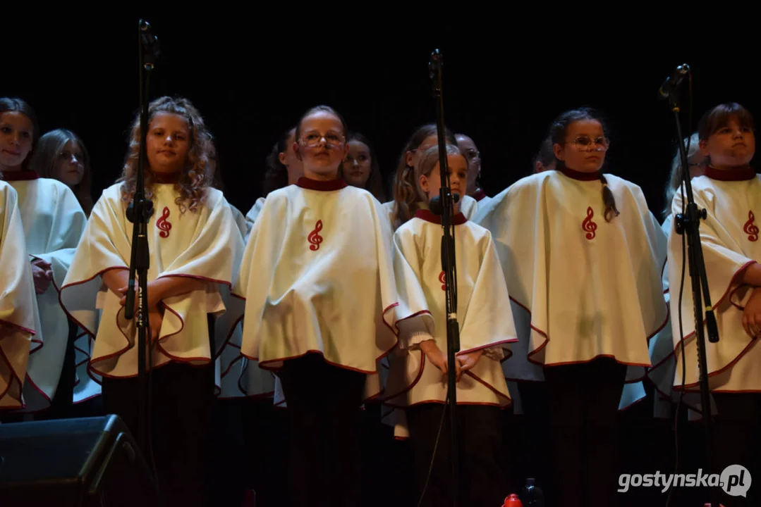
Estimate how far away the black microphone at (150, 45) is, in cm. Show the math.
Edges: (145, 20), (150, 70)
True size parallel to the image plane ~ 16.7 cm
Apparent size = sqrt((150 - 145)**2 + (70 - 20)**2) = 50 px
Focal length ~ 1780 px
Depth = focal length * true size / apparent size = 1780 * 16.7 / 50 = 594.5 cm
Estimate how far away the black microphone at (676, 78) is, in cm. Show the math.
Edges: (686, 63), (663, 98)
True size parallel to the image plane ~ 14.7 cm
Apparent size = sqrt((686 - 663)**2 + (98 - 63)**2) = 42 px
Depth = focal length * true size / apparent size = 1780 * 14.7 / 42 = 623.0 cm
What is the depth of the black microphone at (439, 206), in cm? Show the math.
Edges: (431, 212), (456, 193)
True size parallel to the image plane ~ 10.3 cm
Apparent size = sqrt((456 - 431)**2 + (212 - 193)**2) = 31 px
Depth = focal length * true size / apparent size = 1780 * 10.3 / 31 = 591.4 cm
